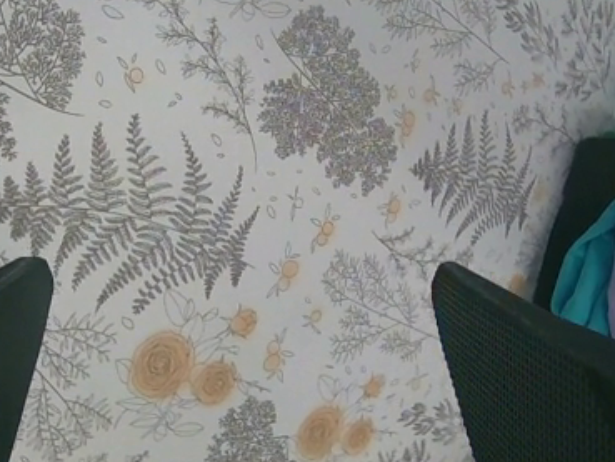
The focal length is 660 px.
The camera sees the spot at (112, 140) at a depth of 31.2 cm.
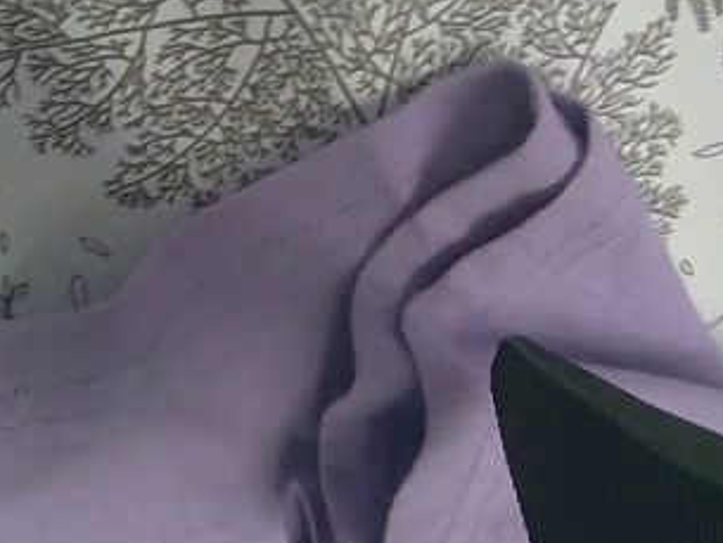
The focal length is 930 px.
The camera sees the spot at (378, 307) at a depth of 16.0 cm.
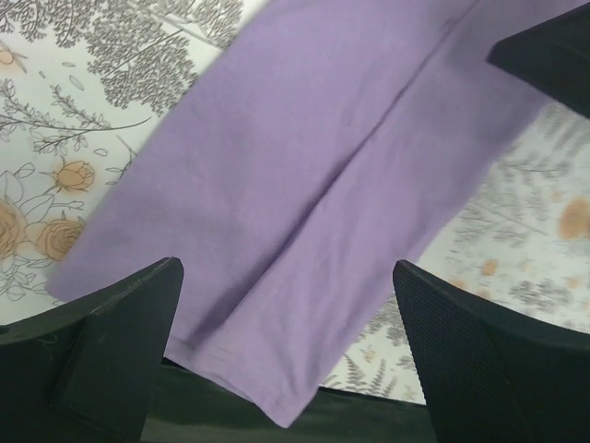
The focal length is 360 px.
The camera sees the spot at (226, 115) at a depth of 23.1 cm.
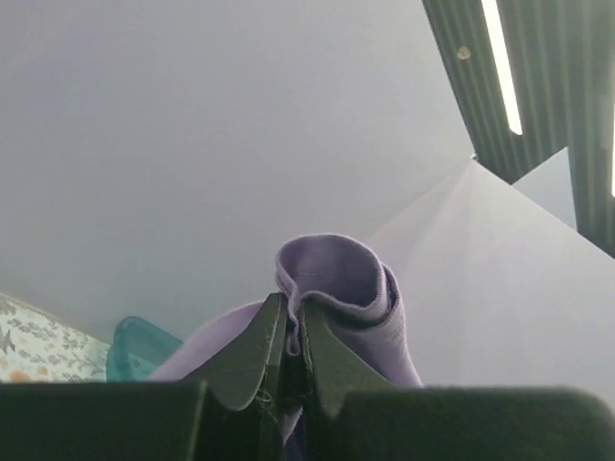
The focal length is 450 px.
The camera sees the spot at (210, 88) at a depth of 80.3 cm.
